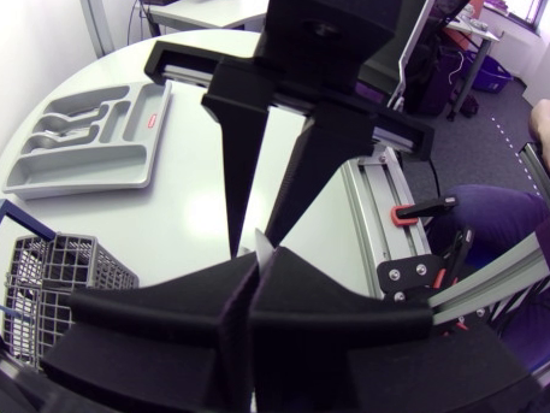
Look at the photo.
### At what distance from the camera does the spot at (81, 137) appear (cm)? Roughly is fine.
The depth is 45cm.

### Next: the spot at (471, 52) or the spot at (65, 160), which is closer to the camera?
That would be the spot at (65, 160).

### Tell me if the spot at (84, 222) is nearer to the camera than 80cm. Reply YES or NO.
YES.

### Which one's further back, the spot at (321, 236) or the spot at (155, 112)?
The spot at (155, 112) is further away.

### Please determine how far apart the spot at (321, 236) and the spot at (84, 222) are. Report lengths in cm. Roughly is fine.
They're about 39cm apart.

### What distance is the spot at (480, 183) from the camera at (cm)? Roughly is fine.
The camera is 135cm from the spot at (480, 183).

